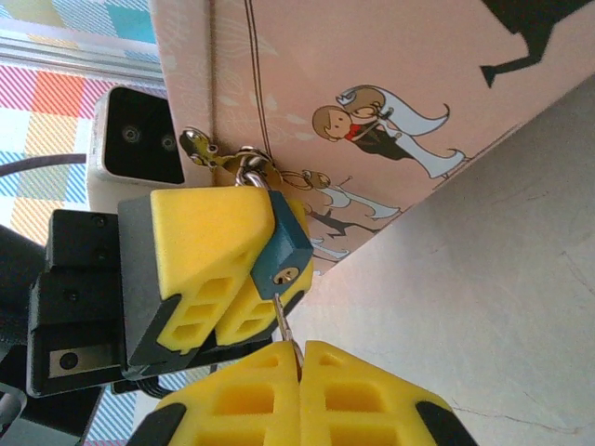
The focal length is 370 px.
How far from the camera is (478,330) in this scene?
168 millimetres

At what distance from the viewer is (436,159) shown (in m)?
0.10

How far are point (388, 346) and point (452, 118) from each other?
0.662 feet

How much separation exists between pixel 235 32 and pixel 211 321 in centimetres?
8.6

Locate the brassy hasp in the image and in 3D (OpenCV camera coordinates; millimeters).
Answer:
[200,143], at (-30, -26, 117)

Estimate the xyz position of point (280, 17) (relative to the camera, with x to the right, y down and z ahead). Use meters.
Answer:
(-0.003, -0.042, 0.073)

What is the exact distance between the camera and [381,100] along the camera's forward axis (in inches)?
3.32

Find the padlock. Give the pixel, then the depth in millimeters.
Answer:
(284,243), 103 millimeters

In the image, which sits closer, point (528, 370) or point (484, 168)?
point (528, 370)

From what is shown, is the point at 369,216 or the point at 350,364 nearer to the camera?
the point at 350,364

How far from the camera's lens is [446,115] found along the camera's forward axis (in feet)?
0.28

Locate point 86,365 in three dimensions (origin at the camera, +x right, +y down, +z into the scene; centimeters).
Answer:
(-7.7, 5.3, 13.5)

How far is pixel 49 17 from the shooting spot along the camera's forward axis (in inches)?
25.22

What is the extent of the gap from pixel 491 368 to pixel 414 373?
0.217ft

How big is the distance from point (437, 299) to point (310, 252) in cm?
12.7

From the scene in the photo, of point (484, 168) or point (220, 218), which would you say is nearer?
point (220, 218)

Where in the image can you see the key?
(284,321)

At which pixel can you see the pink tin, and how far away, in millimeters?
[390,84], 80 millimeters

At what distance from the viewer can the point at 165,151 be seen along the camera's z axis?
17.7 cm

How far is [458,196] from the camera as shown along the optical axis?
0.631 feet

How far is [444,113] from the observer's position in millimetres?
84
